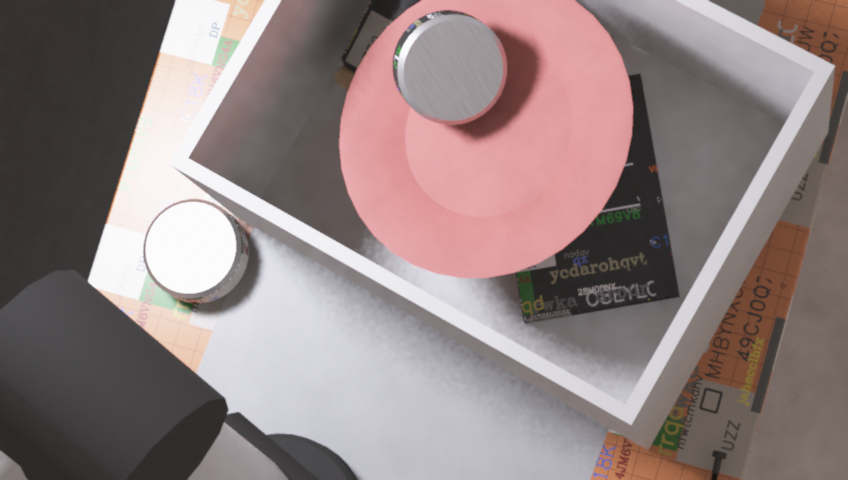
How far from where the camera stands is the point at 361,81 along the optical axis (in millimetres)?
1773

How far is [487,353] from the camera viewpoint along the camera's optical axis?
1758 millimetres

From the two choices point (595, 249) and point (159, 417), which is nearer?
point (159, 417)

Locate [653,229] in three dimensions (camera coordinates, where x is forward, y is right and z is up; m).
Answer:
(1.828, 0.187, 0.009)

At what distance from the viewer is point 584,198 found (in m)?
1.688

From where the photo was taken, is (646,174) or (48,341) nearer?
(48,341)

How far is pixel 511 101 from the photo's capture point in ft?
5.696

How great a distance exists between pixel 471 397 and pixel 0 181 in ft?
2.131

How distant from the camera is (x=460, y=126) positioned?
1747mm

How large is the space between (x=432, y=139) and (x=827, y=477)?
0.871m

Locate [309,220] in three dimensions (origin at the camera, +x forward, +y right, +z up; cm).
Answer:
(188.9, -9.7, 1.6)

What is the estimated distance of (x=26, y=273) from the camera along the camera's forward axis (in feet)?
7.845

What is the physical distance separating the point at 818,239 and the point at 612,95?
0.840 m

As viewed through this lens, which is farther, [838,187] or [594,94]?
[838,187]

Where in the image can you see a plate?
(500, 158)

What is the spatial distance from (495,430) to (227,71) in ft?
1.245

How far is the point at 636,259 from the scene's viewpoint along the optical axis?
1.826 m

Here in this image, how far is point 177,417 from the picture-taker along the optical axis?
3.890ft
